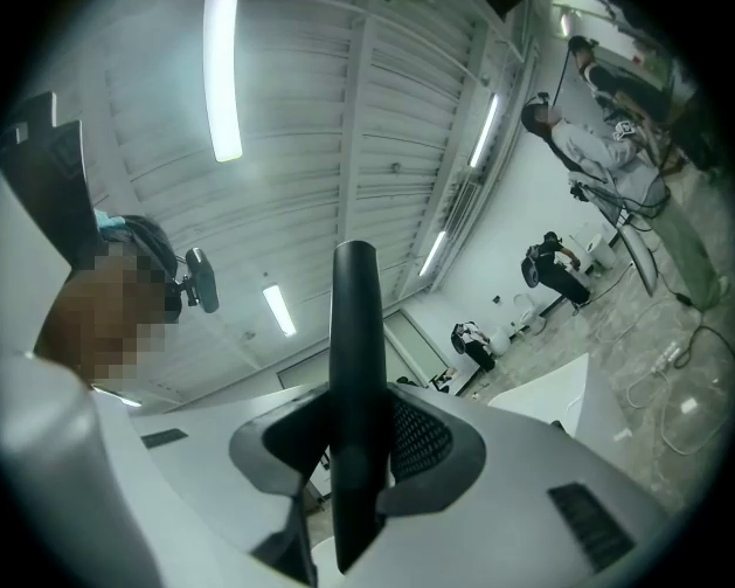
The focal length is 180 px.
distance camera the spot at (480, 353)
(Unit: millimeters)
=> approx. 3007 mm
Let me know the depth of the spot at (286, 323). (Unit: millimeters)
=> approx. 2162 mm
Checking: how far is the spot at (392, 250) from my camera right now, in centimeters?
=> approx. 299.2 cm
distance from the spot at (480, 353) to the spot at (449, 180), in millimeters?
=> approx. 3099 mm
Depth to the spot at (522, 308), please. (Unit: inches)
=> approx. 105.4 in
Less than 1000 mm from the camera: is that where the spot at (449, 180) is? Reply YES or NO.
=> NO
